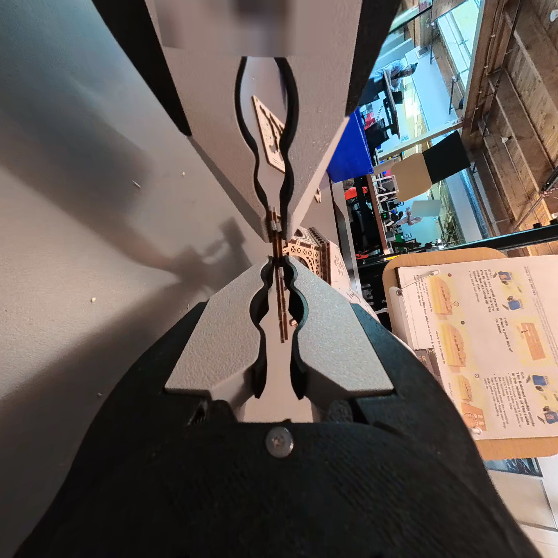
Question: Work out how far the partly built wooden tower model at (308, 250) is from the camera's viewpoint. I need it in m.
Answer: Roughly 0.17m.

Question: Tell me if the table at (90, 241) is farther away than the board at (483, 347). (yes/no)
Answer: No.

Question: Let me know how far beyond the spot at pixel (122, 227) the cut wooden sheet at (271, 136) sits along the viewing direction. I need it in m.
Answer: Roughly 0.20m.

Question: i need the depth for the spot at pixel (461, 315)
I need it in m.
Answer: Roughly 0.41m.

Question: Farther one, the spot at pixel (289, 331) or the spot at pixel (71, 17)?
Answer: The spot at pixel (289, 331).

